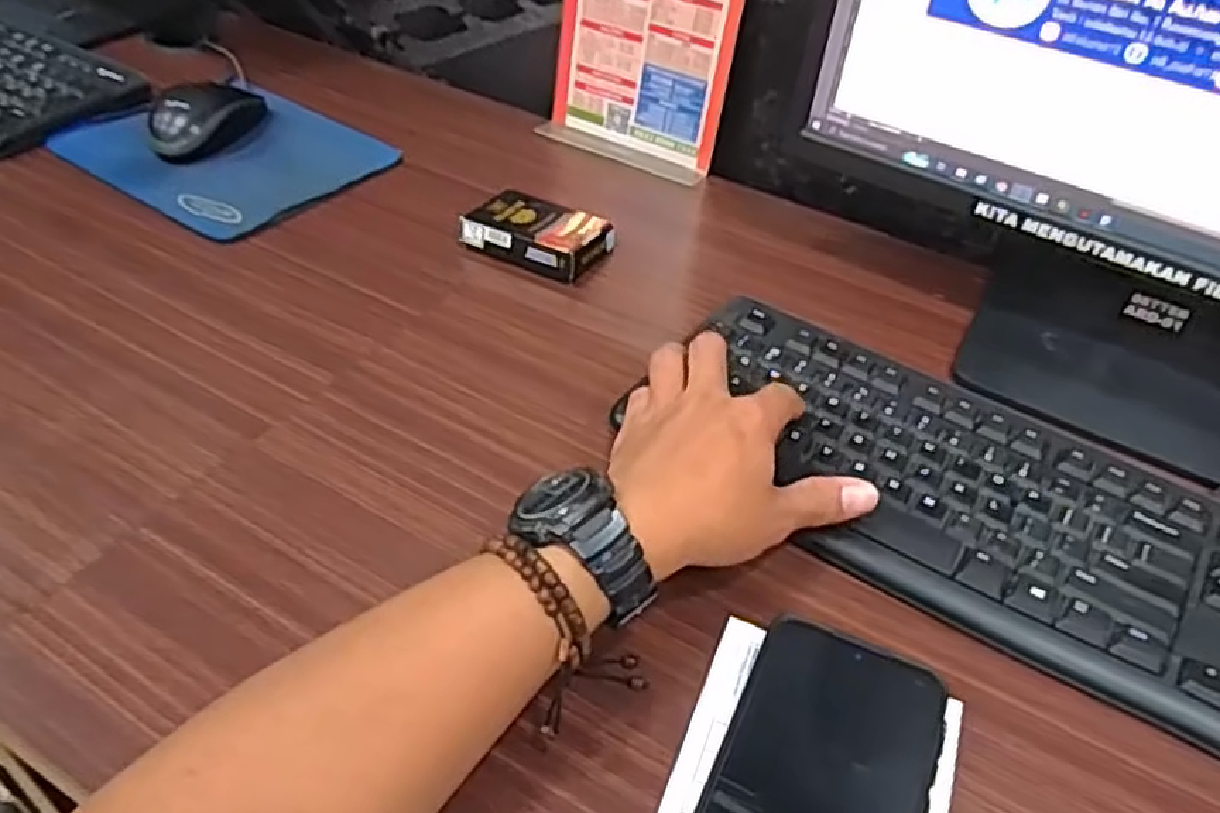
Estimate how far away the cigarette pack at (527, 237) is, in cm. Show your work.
Edges: (467, 212), (606, 258)
Real size ≈ 10.1 cm
Size in the image = √((606 − 467)² + (258 − 212)²) = 146 px
Focal length ≈ 900 px
Depth = focal length × real size / size in the image = 900 × 10.1 / 146 = 62.3 cm
